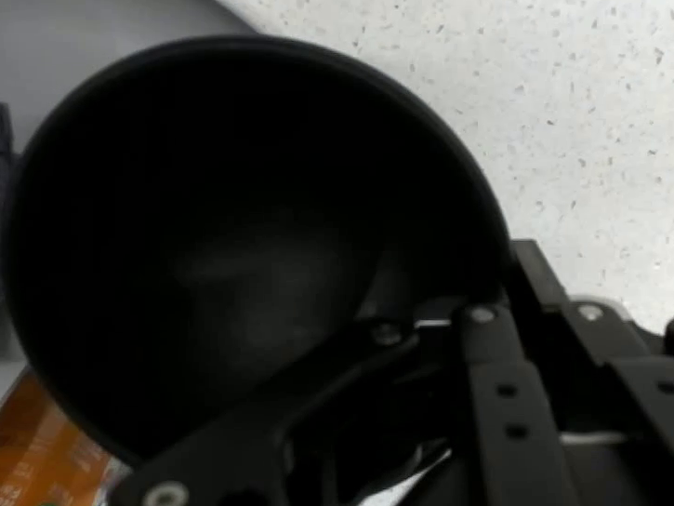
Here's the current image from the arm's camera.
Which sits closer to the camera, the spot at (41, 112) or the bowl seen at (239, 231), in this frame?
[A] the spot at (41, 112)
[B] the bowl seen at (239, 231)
B
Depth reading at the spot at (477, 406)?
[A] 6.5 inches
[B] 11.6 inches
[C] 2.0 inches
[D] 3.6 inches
D
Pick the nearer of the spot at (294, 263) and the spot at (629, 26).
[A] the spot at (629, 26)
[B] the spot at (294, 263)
B
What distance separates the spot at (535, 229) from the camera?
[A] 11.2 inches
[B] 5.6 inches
A
